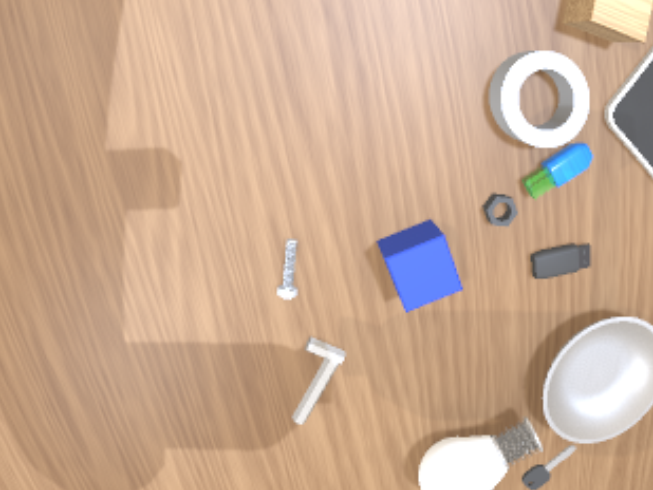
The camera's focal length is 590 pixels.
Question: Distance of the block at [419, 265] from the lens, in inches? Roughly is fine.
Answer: 12 in

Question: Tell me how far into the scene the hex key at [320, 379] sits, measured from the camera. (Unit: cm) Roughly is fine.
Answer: 34 cm

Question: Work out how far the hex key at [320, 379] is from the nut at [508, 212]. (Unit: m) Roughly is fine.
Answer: 0.14 m

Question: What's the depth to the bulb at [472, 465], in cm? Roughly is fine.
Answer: 33 cm

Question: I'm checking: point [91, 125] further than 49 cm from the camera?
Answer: No

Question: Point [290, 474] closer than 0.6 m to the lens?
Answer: Yes

